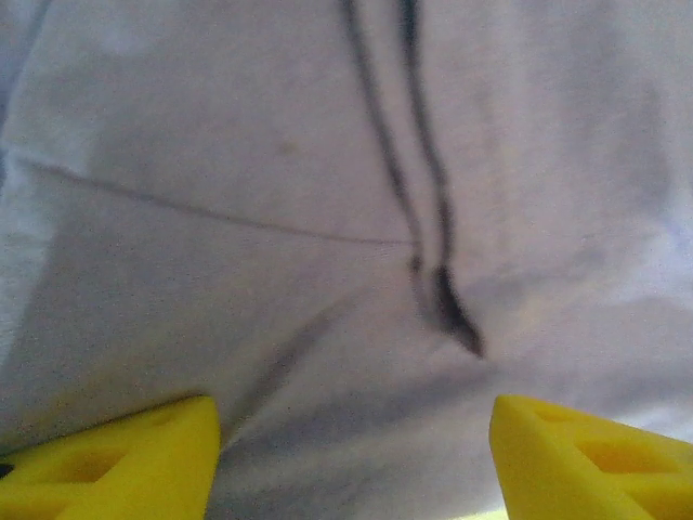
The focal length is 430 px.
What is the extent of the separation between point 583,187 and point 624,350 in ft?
0.214

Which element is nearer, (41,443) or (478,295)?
(41,443)

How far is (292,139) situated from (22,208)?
51mm

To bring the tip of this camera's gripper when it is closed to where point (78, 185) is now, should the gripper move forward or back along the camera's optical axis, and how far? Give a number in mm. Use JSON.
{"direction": "back", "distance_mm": 18}

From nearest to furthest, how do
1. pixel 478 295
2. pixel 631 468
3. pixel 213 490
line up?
1. pixel 631 468
2. pixel 213 490
3. pixel 478 295

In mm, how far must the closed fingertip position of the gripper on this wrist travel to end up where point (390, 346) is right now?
24

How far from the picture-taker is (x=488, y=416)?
0.130 m

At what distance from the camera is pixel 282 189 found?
9.3cm

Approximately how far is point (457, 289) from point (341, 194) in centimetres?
4.5

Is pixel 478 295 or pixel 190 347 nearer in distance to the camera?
pixel 190 347

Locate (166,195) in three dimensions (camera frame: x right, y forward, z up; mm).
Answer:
(-35, 83, 12)

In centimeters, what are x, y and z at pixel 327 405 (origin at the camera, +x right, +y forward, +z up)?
(-0.5, 10.8, -3.7)

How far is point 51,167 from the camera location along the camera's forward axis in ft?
0.241

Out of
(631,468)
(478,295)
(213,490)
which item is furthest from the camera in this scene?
(478,295)

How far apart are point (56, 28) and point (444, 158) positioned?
0.283 feet

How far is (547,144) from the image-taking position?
0.128 metres

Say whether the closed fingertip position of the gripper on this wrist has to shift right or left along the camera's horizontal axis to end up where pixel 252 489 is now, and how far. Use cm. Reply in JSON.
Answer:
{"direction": "left", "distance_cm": 2.4}

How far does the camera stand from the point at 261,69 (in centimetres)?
8.7

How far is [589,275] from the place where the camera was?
142 millimetres

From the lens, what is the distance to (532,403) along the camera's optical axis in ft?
0.277

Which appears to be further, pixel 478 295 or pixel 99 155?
pixel 478 295

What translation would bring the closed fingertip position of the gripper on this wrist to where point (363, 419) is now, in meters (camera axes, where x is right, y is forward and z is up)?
(0.003, 0.020, -0.008)

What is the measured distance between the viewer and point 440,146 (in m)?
0.111

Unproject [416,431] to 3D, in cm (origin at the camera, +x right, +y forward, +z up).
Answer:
(2.0, 12.1, -4.9)

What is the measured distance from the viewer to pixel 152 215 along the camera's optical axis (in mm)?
82

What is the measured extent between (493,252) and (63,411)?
112 mm
